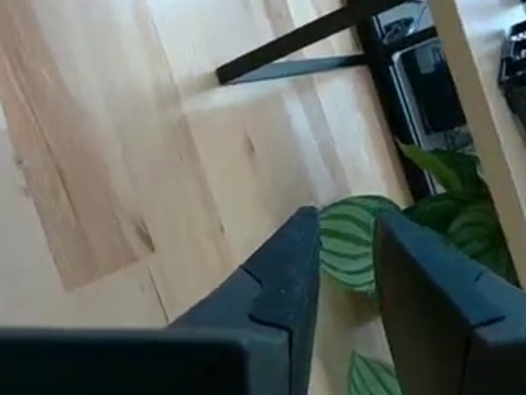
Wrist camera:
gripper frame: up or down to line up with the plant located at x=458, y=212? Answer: down
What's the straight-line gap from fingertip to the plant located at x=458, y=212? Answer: roughly 19.0 centimetres
